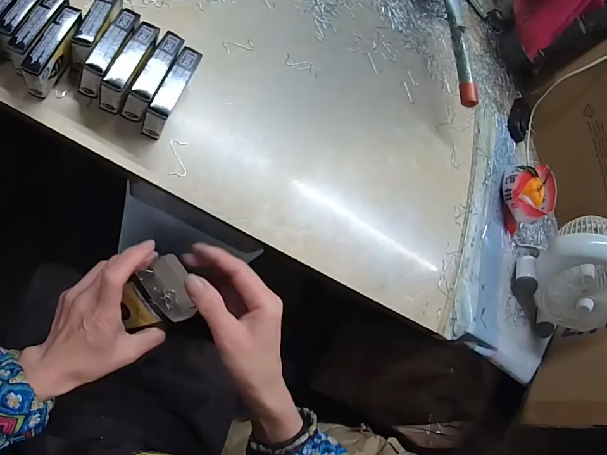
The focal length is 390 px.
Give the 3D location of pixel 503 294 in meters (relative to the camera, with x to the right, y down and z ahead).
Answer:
(0.356, 0.119, 0.607)

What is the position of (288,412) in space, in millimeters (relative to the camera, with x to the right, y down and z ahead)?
(-3, 164, 322)

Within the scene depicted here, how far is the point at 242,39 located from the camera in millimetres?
391

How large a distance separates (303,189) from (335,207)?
44 mm

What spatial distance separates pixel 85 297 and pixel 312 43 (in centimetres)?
38.0

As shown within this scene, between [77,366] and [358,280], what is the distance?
0.983 ft

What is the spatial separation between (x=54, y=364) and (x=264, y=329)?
0.588ft

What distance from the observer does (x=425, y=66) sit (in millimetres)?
551

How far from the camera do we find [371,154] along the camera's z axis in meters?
0.465

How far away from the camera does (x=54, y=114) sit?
282 millimetres

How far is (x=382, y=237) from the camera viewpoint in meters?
0.461

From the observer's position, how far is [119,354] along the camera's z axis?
0.941 feet

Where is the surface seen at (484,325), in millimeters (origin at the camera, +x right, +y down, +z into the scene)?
(291, 152, 547)

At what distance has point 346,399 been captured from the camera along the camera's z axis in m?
0.937

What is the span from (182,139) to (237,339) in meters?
0.188

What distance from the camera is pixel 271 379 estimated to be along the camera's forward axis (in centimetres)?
30.8

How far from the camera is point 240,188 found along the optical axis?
1.217 feet
